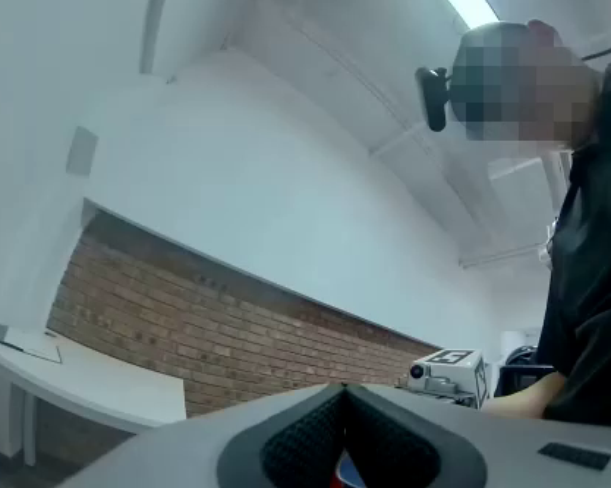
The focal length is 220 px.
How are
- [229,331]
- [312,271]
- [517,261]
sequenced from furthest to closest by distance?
[517,261] > [312,271] > [229,331]

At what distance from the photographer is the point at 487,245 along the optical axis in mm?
2588

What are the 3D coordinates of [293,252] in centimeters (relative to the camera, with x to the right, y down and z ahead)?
(-7.2, 5.2, 133.8)

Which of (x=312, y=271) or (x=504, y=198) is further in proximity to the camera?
(x=504, y=198)

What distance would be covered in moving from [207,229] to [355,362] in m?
1.370

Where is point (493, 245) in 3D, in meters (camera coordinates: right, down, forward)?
(2.714, -0.063, 2.548)

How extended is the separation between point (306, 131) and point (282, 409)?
1.897 m

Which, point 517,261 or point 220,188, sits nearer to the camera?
point 220,188

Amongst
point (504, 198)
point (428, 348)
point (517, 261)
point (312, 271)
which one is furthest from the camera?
point (517, 261)

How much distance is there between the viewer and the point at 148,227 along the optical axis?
3.170 ft

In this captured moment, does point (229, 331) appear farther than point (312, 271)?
No

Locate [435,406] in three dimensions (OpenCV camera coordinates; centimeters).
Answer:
(4.7, 5.9, 5.8)

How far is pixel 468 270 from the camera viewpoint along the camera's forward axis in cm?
294.3

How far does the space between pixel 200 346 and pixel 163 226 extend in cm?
62.4

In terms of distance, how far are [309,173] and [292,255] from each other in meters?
0.642

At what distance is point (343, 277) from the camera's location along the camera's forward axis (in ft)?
4.884

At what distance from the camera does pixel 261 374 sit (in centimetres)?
114.4

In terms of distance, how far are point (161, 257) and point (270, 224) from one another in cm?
61.4

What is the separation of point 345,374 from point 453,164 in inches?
88.03

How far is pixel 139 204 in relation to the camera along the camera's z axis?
3.177ft

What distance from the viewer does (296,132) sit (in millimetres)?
1636

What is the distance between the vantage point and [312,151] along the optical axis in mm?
1674

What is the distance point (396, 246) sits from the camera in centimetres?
193.7
